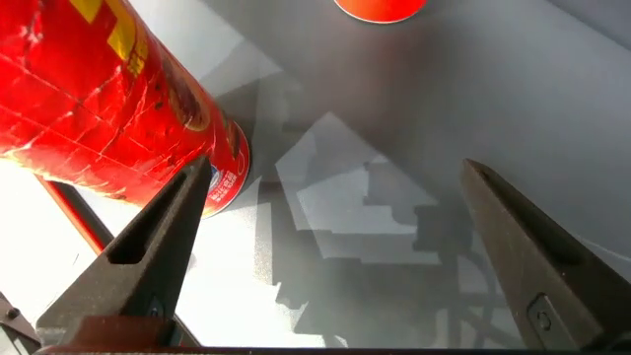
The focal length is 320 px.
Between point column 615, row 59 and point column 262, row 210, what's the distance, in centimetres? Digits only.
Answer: 24.8
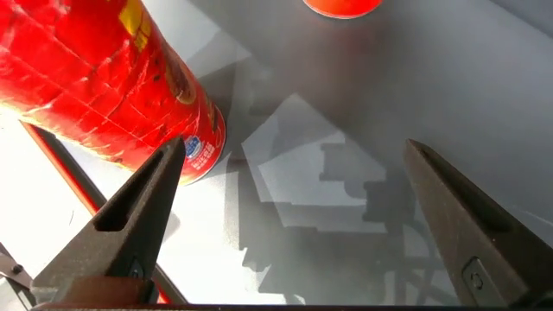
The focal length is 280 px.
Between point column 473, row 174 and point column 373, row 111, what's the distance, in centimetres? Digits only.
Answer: 7.8
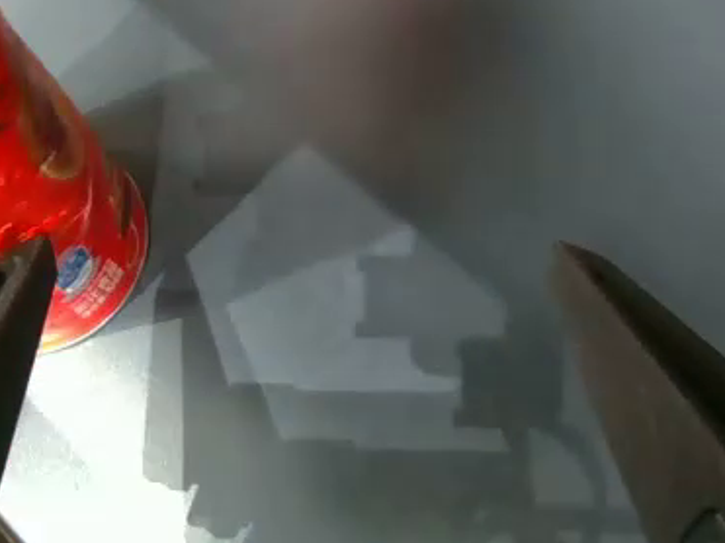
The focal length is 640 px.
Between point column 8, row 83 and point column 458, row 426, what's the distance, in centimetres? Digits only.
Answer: 15.0
